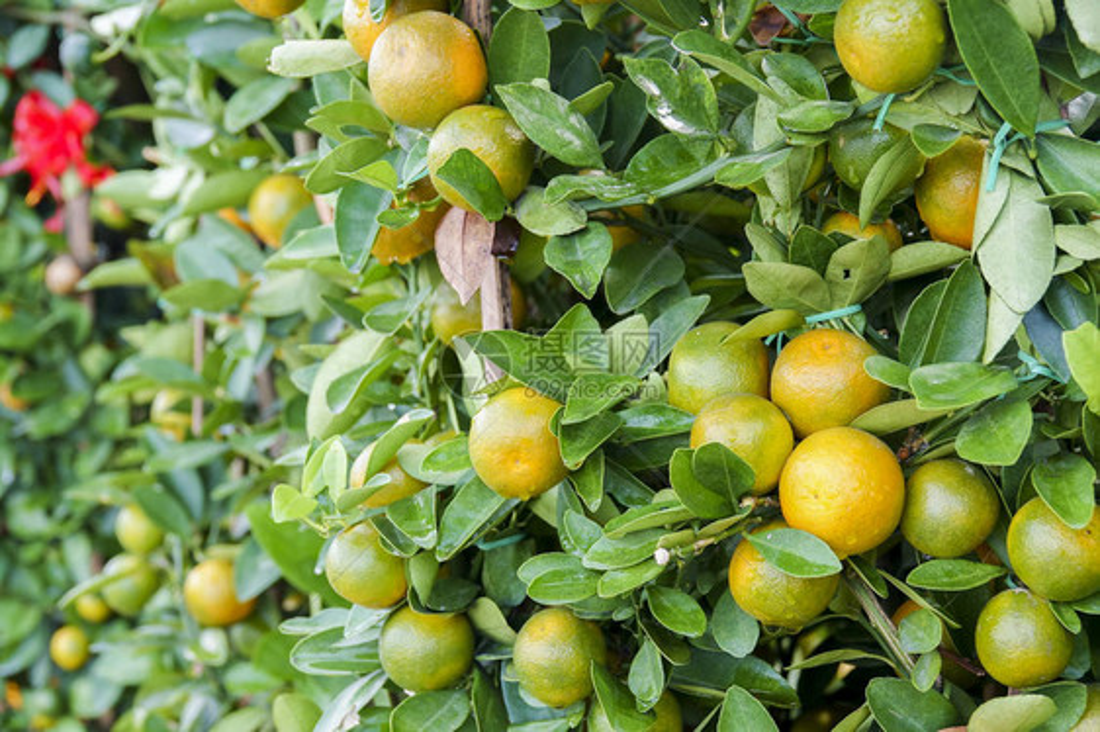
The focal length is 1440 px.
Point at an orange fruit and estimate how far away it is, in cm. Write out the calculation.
Position in the image: (842, 490)
Edges: (797, 447), (891, 533)
Apparent size = sqrt((891 - 797)**2 + (533 - 447)**2) = 127 px
True size ~ 4.5 cm
Depth = focal length * true size / apparent size = 1440 * 4.5 / 127 = 51.0 cm
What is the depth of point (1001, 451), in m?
0.487
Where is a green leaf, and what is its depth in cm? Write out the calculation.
Position in the image: (1018, 245)
Edges: (1018, 312), (1020, 175)
Apparent size = sqrt((1020 - 1018)**2 + (312 - 175)**2) = 137 px
True size ~ 4.8 cm
Depth = focal length * true size / apparent size = 1440 * 4.8 / 137 = 50.5 cm
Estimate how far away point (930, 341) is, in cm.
52.4
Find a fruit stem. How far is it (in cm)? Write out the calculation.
Position in the image: (879, 619)
Edges: (848, 568), (911, 674)
Apparent size = sqrt((911 - 848)**2 + (674 - 568)**2) = 123 px
True size ~ 4.6 cm
Depth = focal length * true size / apparent size = 1440 * 4.6 / 123 = 53.9 cm
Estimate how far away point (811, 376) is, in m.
0.524
